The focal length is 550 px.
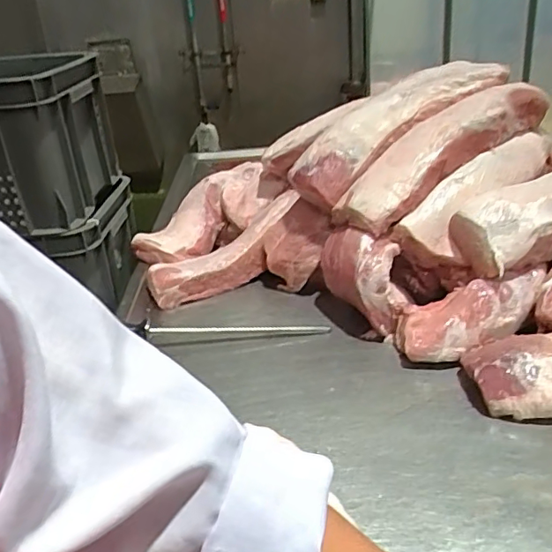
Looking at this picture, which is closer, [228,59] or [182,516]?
[182,516]

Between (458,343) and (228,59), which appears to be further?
(228,59)

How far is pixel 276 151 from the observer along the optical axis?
1.152m

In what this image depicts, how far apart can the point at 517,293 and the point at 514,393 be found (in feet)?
0.612

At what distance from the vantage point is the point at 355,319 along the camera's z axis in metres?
0.987

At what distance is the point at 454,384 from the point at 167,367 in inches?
22.84

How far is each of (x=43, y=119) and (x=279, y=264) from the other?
18.58 inches

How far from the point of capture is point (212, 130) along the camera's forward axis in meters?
2.536

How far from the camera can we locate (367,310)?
872 mm

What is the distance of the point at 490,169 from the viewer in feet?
3.133

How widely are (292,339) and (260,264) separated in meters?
0.215

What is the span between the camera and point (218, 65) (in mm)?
2444

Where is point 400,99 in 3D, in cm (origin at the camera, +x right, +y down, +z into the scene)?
(23.6, -33.5, 103.4)

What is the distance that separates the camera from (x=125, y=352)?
0.290m

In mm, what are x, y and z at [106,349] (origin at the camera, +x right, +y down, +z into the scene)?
(-87, 38, 279)

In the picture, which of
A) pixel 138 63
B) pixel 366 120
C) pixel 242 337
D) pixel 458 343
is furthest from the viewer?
pixel 138 63

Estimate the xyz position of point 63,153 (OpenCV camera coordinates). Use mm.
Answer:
(-351, -201, 898)

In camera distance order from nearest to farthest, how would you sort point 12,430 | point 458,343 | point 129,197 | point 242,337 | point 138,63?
point 12,430 < point 458,343 < point 242,337 < point 129,197 < point 138,63

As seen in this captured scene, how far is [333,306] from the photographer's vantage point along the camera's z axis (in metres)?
1.015

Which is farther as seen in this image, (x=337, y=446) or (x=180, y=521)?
(x=337, y=446)

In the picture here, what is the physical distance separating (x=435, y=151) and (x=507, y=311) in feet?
0.976

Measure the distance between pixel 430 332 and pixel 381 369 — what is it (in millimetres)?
92

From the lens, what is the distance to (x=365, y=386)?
0.786 meters
